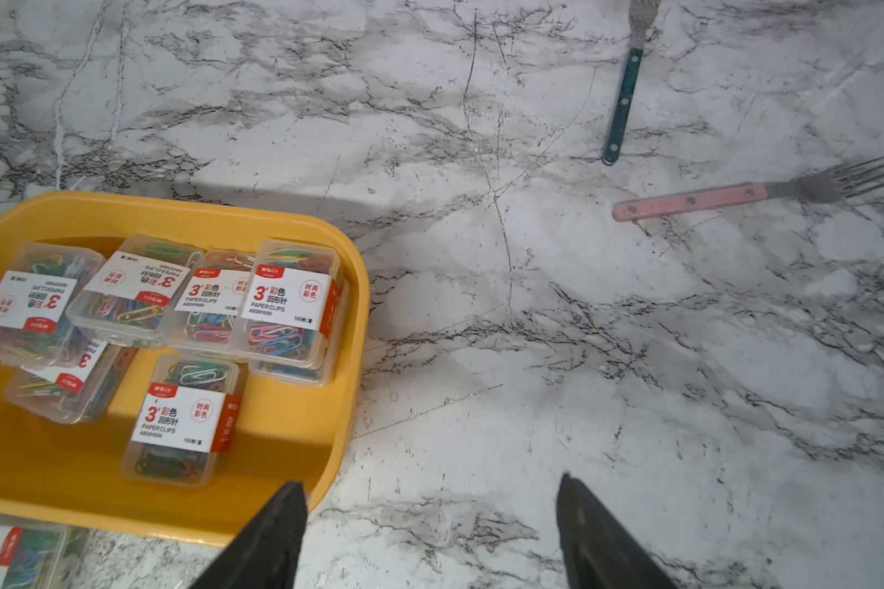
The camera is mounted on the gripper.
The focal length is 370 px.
gripper pushed 3in where it points... still short of the white label seen at [29, 298]? True or false? true
Which side of the fingers is the white label seen at [29, 298] on, and how far over? Round it. Should be 10in to the left.
